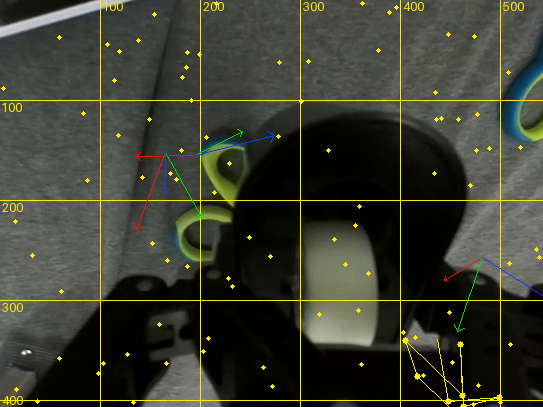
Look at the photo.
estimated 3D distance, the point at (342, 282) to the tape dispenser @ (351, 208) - 2 centimetres
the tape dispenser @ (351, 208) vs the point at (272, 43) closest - the tape dispenser @ (351, 208)
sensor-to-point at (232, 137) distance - 25 centimetres
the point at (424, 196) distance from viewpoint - 12 centimetres
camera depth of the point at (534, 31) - 28 centimetres
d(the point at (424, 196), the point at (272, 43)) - 15 centimetres
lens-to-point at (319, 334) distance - 13 centimetres
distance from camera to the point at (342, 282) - 13 centimetres
